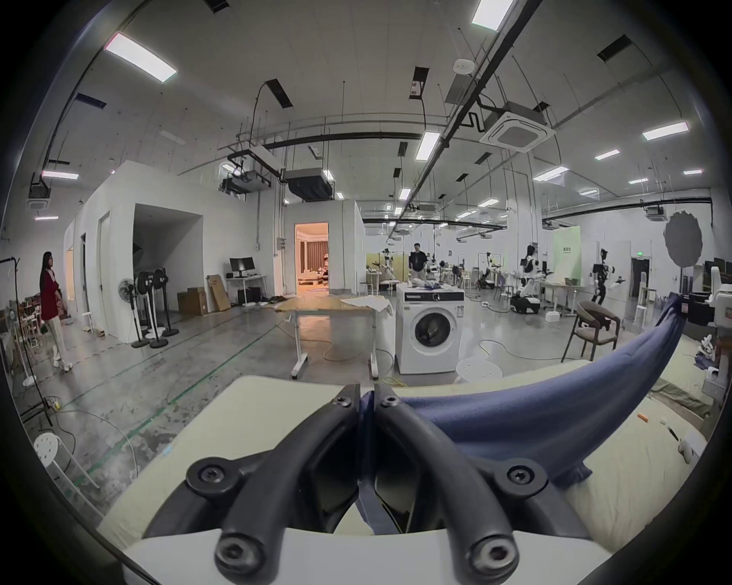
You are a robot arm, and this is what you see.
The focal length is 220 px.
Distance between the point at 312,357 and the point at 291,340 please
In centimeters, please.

69.4 centimeters

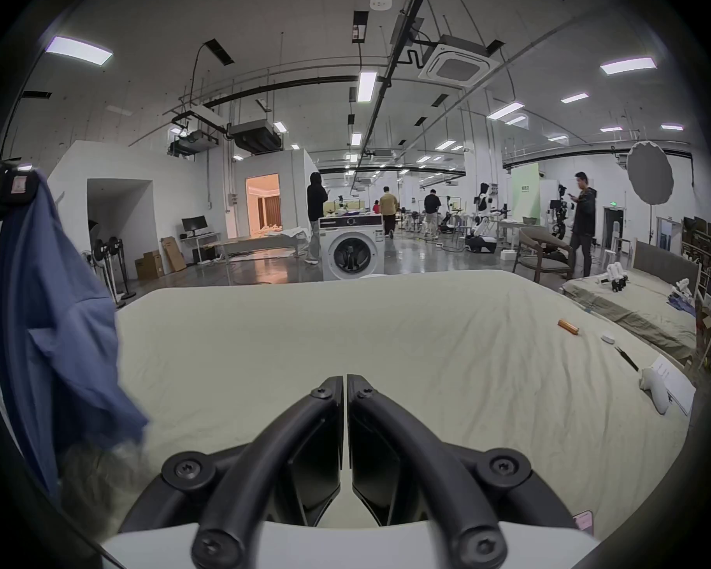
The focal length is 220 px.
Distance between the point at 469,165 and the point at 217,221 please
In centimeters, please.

811.7 centimeters

